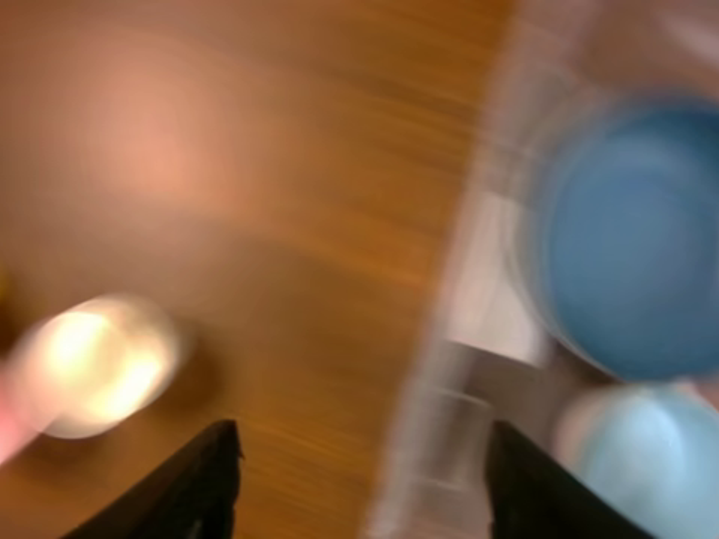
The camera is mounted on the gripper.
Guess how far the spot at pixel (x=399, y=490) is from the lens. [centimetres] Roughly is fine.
39
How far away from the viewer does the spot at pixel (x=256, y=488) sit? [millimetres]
385
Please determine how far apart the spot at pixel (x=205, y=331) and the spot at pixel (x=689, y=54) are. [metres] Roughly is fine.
0.46
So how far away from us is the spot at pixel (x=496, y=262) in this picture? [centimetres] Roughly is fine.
39
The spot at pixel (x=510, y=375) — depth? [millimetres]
393
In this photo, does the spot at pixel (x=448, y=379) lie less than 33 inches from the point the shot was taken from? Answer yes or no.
Yes.
